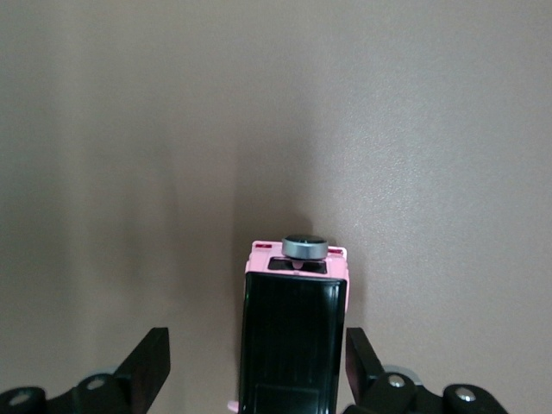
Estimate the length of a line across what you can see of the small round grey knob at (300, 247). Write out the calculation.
True size: about 2.1 cm
Opposite edges: (282, 247), (327, 247)
Size in the image = 327 - 282 = 45 px
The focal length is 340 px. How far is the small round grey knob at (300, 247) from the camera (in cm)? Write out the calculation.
Depth = focal length * true size / size in the image = 340 * 2.1 / 45 = 15.9 cm
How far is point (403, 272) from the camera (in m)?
0.18
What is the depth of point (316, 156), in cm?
17.6
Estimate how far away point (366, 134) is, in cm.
17.2
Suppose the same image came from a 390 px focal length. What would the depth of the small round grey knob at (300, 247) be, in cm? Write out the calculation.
Depth = focal length * true size / size in the image = 390 * 2.1 / 45 = 18.2 cm
